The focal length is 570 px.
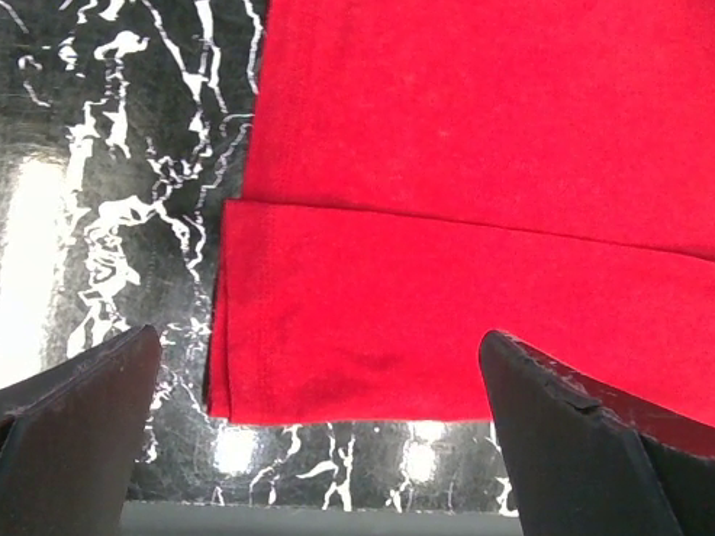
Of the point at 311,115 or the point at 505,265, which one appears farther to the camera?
the point at 505,265

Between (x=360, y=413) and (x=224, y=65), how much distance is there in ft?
0.654

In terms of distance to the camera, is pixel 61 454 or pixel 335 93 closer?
pixel 61 454

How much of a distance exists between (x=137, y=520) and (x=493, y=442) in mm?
218

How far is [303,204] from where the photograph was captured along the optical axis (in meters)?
0.294

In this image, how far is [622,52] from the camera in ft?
1.130

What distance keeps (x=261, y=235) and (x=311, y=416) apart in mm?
104

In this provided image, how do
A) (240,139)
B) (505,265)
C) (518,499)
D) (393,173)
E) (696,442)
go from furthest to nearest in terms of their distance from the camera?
(505,265) > (393,173) > (240,139) > (518,499) > (696,442)

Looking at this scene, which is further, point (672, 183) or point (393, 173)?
point (672, 183)

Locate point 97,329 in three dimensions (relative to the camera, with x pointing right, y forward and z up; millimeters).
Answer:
(-128, 271, -30)

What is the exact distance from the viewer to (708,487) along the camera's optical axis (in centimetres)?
6.5

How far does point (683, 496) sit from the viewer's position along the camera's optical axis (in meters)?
0.069

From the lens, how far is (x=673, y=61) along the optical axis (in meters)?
0.358

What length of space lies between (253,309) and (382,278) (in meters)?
0.073

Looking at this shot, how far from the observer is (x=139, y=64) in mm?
259

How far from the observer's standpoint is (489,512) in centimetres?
37.2

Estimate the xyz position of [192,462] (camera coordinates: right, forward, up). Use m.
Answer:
(-0.089, 0.299, -0.105)

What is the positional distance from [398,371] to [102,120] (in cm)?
20.3

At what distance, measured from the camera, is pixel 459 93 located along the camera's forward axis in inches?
12.32

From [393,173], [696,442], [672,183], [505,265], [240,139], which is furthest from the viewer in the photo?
[672,183]

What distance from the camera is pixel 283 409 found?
0.302 meters

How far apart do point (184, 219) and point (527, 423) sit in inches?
8.12

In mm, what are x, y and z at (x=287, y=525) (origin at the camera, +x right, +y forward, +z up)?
(-41, 329, -152)
